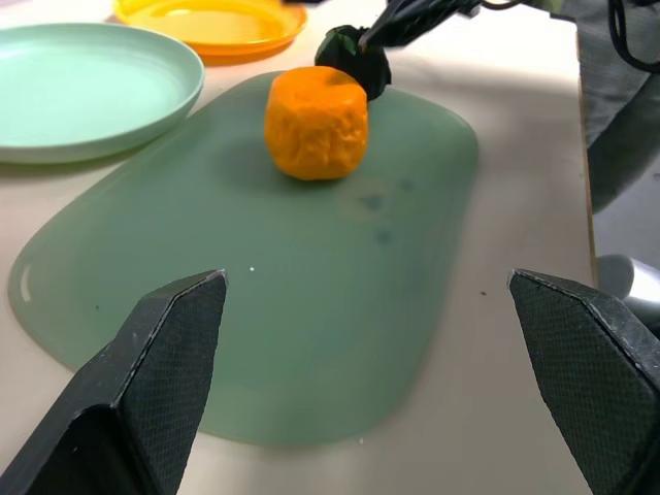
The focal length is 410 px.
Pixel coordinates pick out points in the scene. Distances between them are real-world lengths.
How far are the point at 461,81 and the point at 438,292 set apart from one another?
27.6 cm

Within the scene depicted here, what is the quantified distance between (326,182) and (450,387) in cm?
14.4

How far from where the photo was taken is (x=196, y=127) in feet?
0.957

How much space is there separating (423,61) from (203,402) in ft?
1.395

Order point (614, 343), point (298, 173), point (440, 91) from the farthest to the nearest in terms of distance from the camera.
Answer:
point (440, 91), point (298, 173), point (614, 343)

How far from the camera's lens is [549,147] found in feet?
1.060

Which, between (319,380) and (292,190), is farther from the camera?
(292,190)

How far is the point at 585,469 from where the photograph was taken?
7.3cm

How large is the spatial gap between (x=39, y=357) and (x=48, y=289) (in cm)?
3.5

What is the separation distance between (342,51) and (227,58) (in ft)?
0.472

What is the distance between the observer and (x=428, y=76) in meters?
0.396

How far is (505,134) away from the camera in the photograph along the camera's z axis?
330 mm

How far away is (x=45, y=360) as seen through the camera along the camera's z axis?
16.2 cm

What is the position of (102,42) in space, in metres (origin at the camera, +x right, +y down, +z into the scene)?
(-0.197, -0.179, 0.350)

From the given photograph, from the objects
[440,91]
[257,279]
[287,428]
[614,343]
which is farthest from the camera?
[440,91]

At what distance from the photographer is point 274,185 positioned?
0.252 m

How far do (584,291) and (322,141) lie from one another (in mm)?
172

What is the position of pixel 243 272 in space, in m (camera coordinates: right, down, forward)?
(-0.042, 0.012, 0.201)

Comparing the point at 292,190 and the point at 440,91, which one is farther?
the point at 440,91

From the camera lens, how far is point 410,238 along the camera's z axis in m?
0.230

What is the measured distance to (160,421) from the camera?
0.066 m

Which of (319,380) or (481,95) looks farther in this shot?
(481,95)

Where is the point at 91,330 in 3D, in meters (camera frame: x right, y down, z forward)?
(-0.100, 0.034, 0.170)
